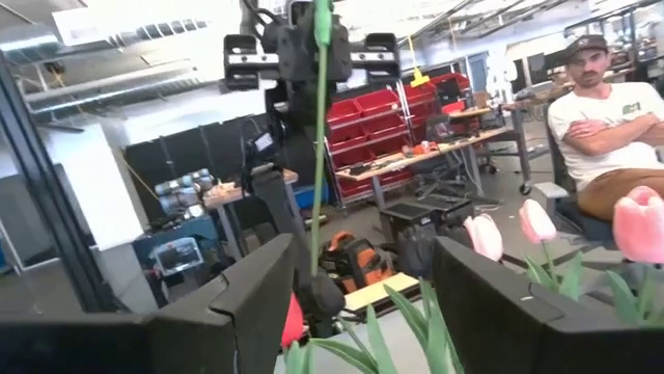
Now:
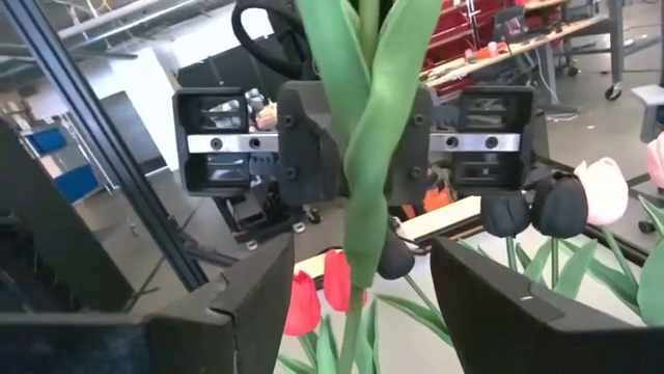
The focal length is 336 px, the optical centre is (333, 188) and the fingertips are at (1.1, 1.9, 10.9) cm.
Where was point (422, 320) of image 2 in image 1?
[353, 360]
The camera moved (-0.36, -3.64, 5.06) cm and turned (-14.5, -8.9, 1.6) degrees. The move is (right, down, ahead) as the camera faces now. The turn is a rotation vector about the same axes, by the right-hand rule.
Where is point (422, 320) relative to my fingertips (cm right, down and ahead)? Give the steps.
Same point in image 1: (353, 360)
Lens distortion: small
With the camera's turn undone = (353, 360) rotated by (14.5, 8.9, -1.6) degrees = (406, 264)
Parallax in y = 264 - 320 = -56 px
Pixels from centre = 264 - 188 = 76 px
Depth = (focal length * move down - pixels from centre * move ahead) / parallax = (336 * (-3.64) - 76 * 5.06) / (-56) = (-1223.04 - 384.56) / (-56) = -1607.6 / (-56) = 28.7 cm
Right of the camera = (x - centre x) * depth / focal length = (422 - 333) * 28.7 / 336 = 7.6 cm
Down from the camera = (y - centre y) * depth / focal length = (320 - 188) * 28.7 / 336 = 11.3 cm
From the fingertips = (right, down, depth) - fingertips = (7.6, 11.3, 28.7) - (1.1, 1.9, 10.9) = (6.5, 9.4, 17.8) cm
Between the fingers? no
